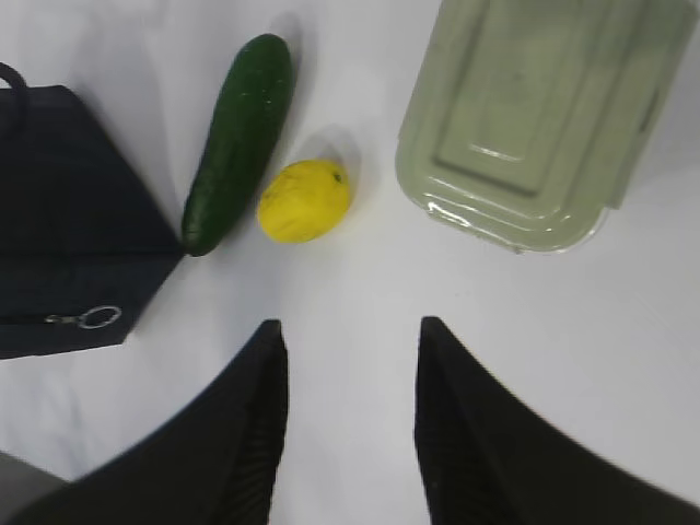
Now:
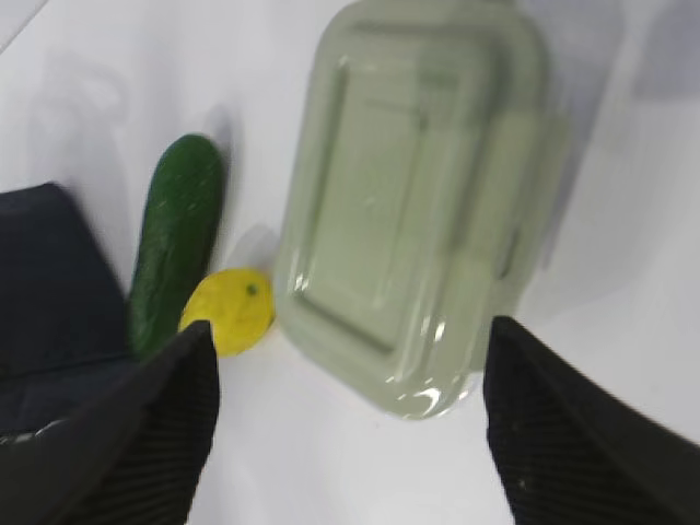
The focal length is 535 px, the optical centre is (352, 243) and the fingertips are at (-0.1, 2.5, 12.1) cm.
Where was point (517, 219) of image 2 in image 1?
[658, 82]
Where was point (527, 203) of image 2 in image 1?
[668, 70]
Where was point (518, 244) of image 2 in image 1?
[656, 104]
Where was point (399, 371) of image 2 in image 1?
[543, 210]
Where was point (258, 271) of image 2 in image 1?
[336, 165]
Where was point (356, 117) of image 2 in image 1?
out of view
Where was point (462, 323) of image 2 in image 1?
[605, 167]
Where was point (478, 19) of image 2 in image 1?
out of view
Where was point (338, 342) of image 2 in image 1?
[475, 194]
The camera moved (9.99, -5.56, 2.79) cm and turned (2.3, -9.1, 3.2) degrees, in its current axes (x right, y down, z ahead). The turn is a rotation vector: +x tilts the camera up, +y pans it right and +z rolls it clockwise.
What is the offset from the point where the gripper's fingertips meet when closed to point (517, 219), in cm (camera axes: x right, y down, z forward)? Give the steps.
In image 1: (658, 82)
Lens distortion: small
With the camera's turn undone = (658, 82) rotated by (-2.3, 9.1, -3.2) degrees = (768, 68)
Parallax in x = 768 - 517 = 251 px
Pixels from centre = 768 - 352 = 416 px
Depth = (focal length * move right - pixels from centre * move ahead) / parallax = (535 * 9.99 - 416 * 2.79) / 251 = (5344.65 - 1160.64) / 251 = 4184.01 / 251 = 16.7 cm
Right of the camera = (x - centre x) * depth / focal length = (517 - 352) * 16.7 / 535 = 5.2 cm
Down from the camera = (y - centre y) * depth / focal length = (219 - 243) * 16.7 / 535 = -0.7 cm
Offset = (right, down, depth) - fingertips = (5.2, -0.7, 16.7) - (-0.1, 2.5, 12.1) = (5.3, -3.2, 4.6) cm
If I closed now, would that point be between the fingertips? no
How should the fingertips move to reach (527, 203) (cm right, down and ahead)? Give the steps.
In image 1: (668, 70)
Lens distortion: small
With the camera's turn undone = (668, 70) rotated by (-2.3, 9.1, -3.2) degrees = (779, 53)
Parallax in x = 779 - 527 = 252 px
Pixels from centre = 779 - 352 = 427 px
Depth = (focal length * move right - pixels from centre * move ahead) / parallax = (535 * 9.99 - 427 * 2.79) / 252 = (5344.65 - 1191.33) / 252 = 4153.32 / 252 = 16.5 cm
Right of the camera = (x - centre x) * depth / focal length = (527 - 352) * 16.5 / 535 = 5.4 cm
Down from the camera = (y - centre y) * depth / focal length = (203 - 243) * 16.5 / 535 = -1.2 cm
Offset = (right, down, depth) - fingertips = (5.4, -1.2, 16.5) - (-0.1, 2.5, 12.1) = (5.5, -3.7, 4.4) cm
If I closed now, would that point be between the fingertips? no
